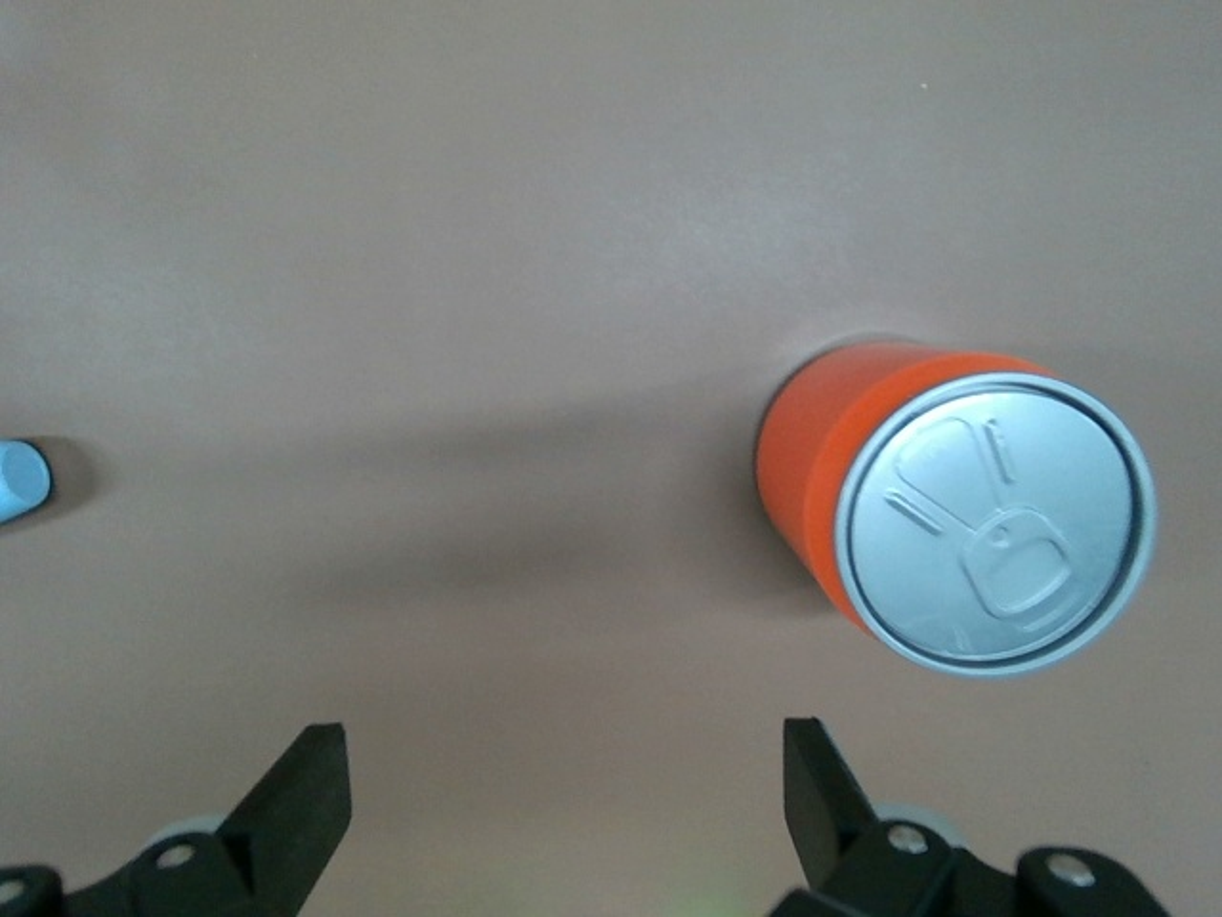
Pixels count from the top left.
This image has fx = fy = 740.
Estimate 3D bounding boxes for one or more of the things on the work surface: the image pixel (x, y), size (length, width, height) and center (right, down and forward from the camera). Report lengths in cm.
- orange can: [982, 514], [18.0, 15.9, 20.7], [19.6, 1.5, 48.0] cm

